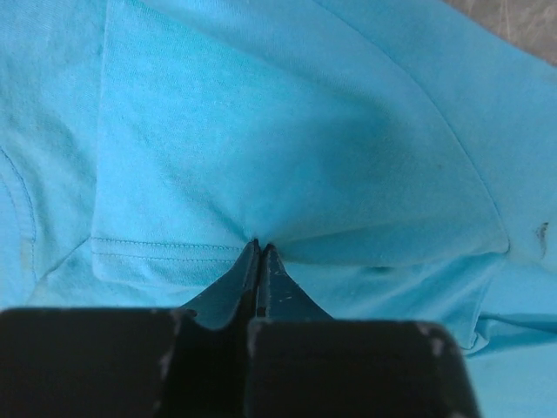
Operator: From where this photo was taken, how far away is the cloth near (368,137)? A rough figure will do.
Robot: 13 centimetres.
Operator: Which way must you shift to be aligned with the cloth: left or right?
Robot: Right.
